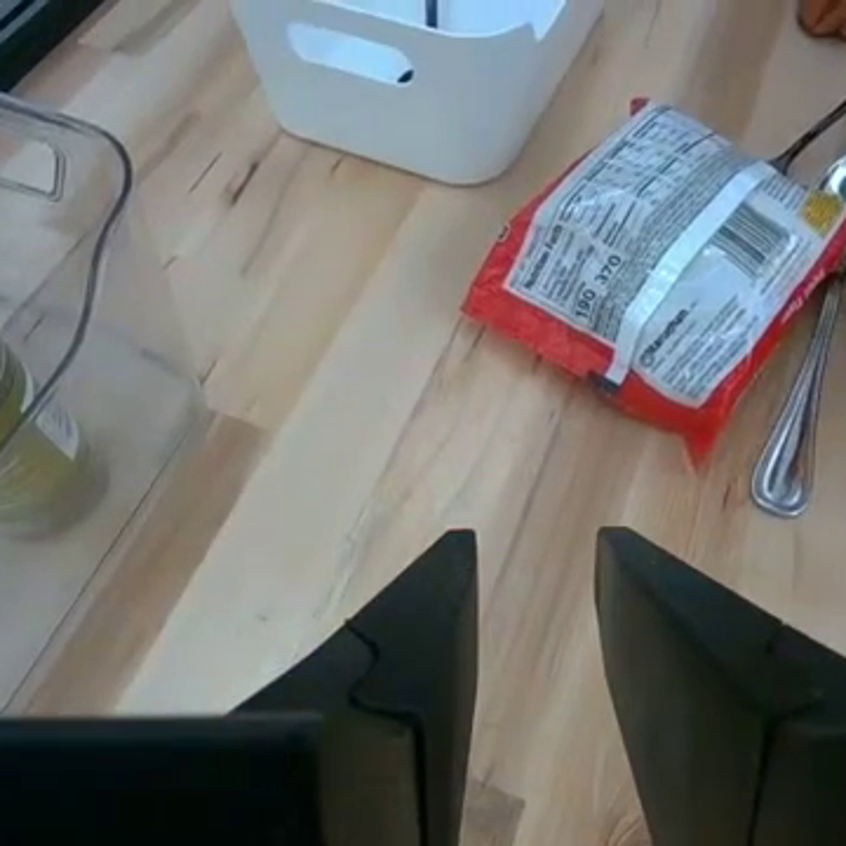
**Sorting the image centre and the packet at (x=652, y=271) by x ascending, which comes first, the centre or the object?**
the centre

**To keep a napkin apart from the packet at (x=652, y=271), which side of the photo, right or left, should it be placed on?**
left

